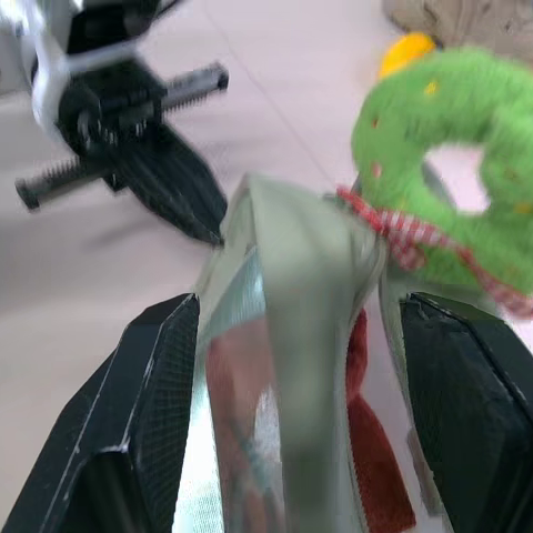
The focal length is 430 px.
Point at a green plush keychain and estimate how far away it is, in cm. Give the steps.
Position in the image: (462, 97)
Edge pixels: (426, 57), (515, 296)
Apparent size = √((515 − 426)² + (296 − 57)²) = 255 px
Real size ≈ 7.9 cm
Distance from the camera = focal length × real size ÷ apparent size = 430 × 7.9 ÷ 255 = 13.3 cm
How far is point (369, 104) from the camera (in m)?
0.143
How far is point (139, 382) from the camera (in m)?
0.066
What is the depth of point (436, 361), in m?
0.080
